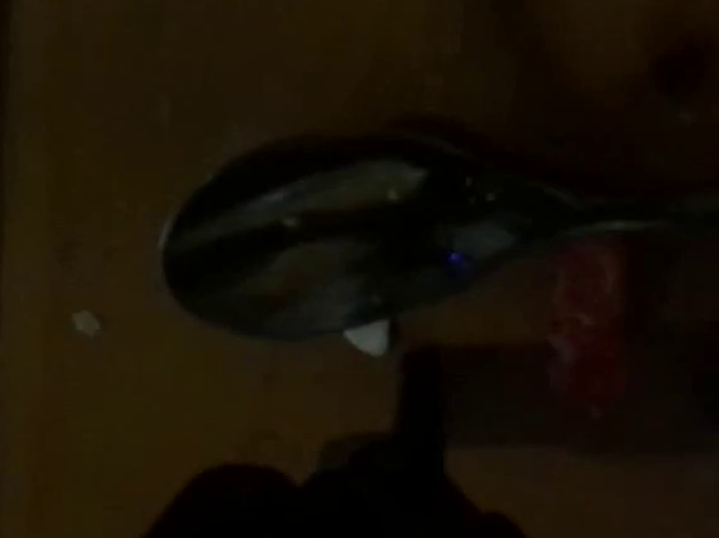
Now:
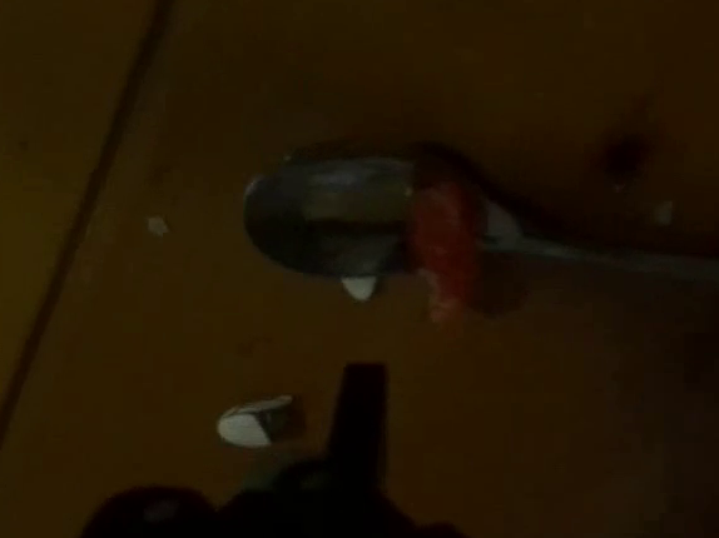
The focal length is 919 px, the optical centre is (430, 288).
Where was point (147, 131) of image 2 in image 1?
[32, 202]
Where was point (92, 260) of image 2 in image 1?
[21, 386]
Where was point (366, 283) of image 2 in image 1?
[376, 331]
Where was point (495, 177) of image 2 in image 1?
[509, 142]
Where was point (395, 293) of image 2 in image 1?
[415, 335]
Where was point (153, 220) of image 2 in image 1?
[79, 316]
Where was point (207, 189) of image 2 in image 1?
[133, 258]
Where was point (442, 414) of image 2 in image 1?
[527, 478]
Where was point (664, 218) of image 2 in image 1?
out of view
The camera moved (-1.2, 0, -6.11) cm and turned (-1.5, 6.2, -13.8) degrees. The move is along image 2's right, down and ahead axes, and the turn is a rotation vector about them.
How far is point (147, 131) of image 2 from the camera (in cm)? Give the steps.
Same point in image 1: (32, 202)
Lens distortion: small
Corrected for the turn = (32, 202) rotated by (1.5, -6.2, 13.8) degrees = (-56, 62)
Shift in x = -56 − 147 = -203 px
Pixels from centre = -56 − 430 = -486 px
Depth = (focal length × move right − pixels from centre × move ahead) / shift = (919 × (-1.2) − (-486) × (-6.11)) / (-203) = (-1102.8 − 2969.46) / (-203) = -4072.26 / (-203) = 20.1 cm
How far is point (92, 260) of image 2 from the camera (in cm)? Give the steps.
Same point in image 1: (21, 386)
Lens distortion: small
Corrected for the turn = (21, 386) rotated by (1.5, -6.2, 13.8) degrees = (-113, 249)
Shift in x = -113 − 92 = -205 px
Pixels from centre = -113 − 430 = -543 px
Depth = (focal length × move right − pixels from centre × move ahead) / shift = (919 × (-1.2) − (-543) × (-6.11)) / (-205) = (-1102.8 − 3317.73) / (-205) = -4420.53 / (-205) = 21.6 cm
